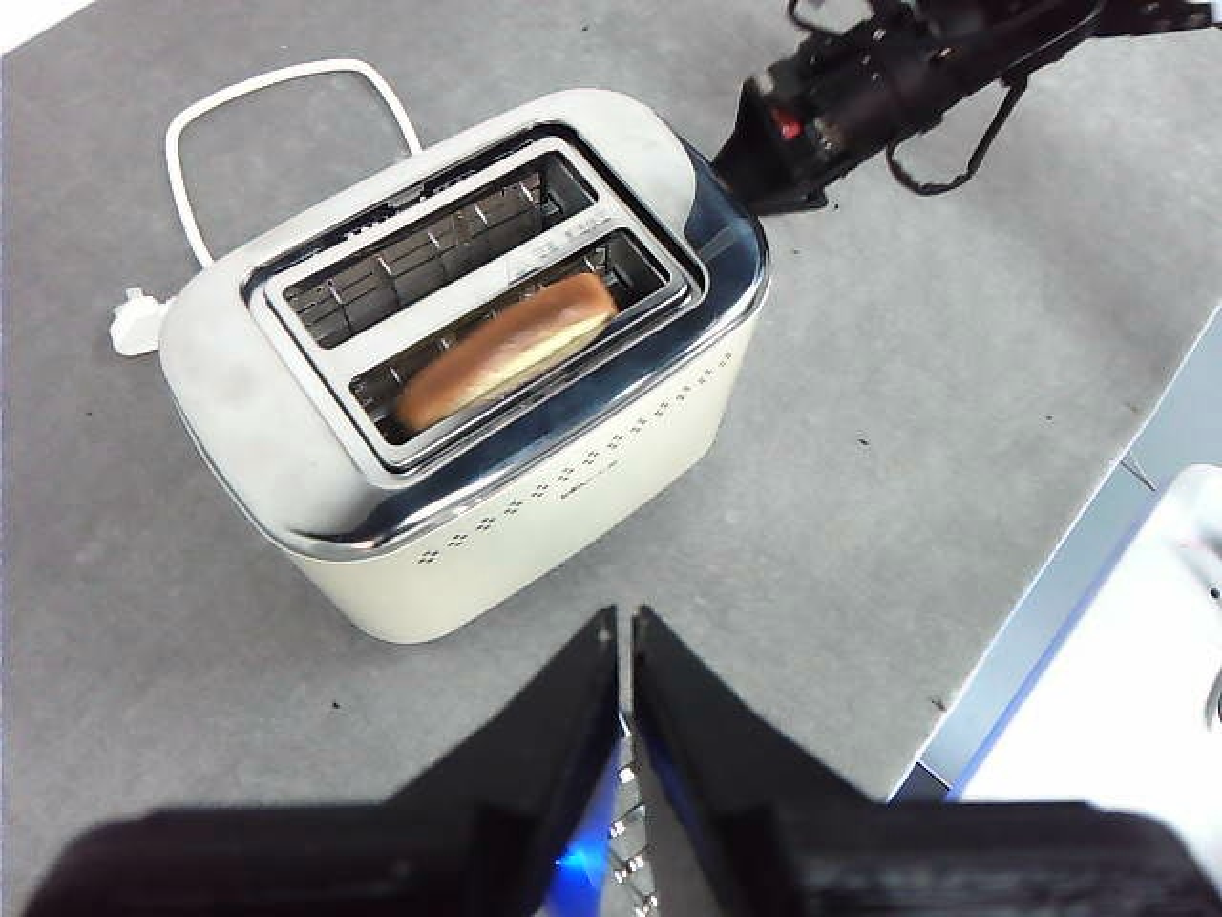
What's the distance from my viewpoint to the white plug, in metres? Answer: 0.525
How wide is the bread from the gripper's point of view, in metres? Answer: 0.029
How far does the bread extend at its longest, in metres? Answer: 0.097
